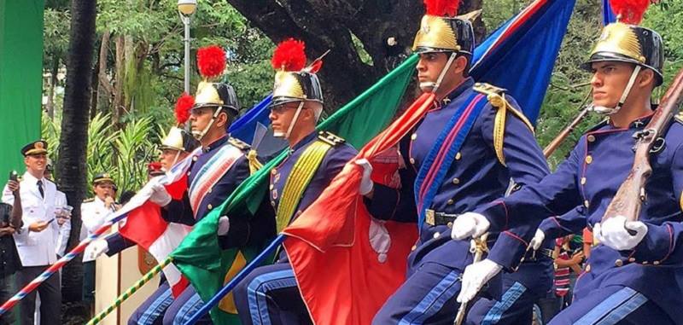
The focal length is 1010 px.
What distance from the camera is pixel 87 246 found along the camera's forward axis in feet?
22.5

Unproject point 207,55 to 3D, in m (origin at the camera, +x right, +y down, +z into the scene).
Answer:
(-0.95, -0.75, 7.14)

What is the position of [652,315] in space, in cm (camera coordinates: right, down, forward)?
(116, 57, 375)

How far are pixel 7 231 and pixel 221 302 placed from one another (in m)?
3.81

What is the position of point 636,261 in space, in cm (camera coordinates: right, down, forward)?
(105, 35, 360)

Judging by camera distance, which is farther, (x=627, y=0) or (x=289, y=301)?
(x=289, y=301)

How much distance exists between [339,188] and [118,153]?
39.2ft

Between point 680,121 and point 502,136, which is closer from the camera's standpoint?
point 680,121

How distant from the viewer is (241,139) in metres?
7.74

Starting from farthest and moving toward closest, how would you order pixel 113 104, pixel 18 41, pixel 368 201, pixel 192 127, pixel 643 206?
pixel 113 104 → pixel 18 41 → pixel 192 127 → pixel 368 201 → pixel 643 206

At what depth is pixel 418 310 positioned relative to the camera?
181 inches

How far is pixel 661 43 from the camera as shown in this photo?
13.4 feet

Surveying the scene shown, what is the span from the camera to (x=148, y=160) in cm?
1705

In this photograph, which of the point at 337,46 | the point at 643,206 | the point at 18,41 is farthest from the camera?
the point at 18,41

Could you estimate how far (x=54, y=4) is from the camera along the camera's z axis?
756 inches

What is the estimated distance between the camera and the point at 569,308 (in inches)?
154

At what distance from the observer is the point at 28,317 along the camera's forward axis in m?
9.95

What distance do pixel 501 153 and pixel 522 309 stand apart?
35.6 inches

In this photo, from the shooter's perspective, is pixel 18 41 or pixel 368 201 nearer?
pixel 368 201

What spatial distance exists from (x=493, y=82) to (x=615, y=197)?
2407mm

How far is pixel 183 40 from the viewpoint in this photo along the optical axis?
2223 centimetres

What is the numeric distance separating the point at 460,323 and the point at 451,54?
1.44 metres

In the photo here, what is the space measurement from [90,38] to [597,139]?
30.6ft
